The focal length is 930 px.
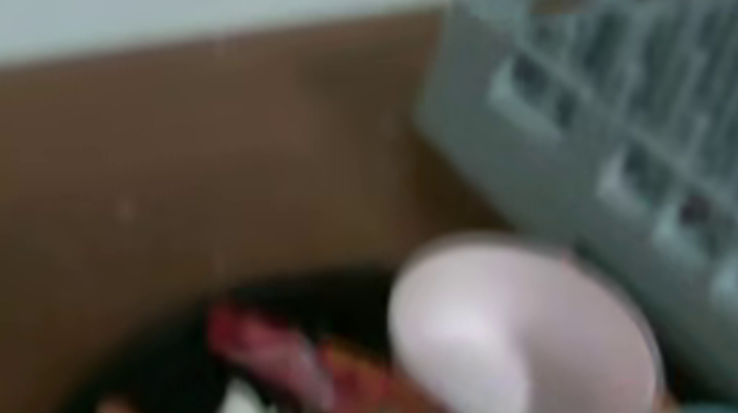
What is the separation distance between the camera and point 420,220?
22.89 inches

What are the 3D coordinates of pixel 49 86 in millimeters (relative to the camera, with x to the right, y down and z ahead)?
(-223, -84, 618)

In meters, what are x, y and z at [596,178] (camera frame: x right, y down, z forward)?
(0.121, -0.016, 0.536)

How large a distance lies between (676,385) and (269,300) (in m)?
0.204

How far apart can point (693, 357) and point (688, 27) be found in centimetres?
30.5

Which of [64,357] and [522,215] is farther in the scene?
[522,215]

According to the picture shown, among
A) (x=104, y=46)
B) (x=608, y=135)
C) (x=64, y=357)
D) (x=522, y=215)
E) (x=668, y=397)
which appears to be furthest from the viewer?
(x=104, y=46)

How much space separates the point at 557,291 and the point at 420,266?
74 mm

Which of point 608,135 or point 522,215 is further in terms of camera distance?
point 522,215

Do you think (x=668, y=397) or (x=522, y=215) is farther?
(x=522, y=215)

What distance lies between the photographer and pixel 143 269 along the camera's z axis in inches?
19.93

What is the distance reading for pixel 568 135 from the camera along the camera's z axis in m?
0.547

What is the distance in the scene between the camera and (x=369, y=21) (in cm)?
76.1

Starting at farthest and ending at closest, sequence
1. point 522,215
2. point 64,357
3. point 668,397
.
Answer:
point 522,215 > point 668,397 > point 64,357

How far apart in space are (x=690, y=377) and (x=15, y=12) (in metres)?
0.474

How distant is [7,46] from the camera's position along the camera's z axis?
62.8 cm

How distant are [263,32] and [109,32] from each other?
0.401ft

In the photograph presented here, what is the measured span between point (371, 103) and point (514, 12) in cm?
11.4

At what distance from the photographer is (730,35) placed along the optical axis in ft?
2.450

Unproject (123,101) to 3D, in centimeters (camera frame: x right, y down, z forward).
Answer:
(-16.9, -7.3, 61.9)

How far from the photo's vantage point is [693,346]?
50.2cm

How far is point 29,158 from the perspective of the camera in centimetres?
55.7

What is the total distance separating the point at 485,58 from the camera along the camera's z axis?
23.33 inches
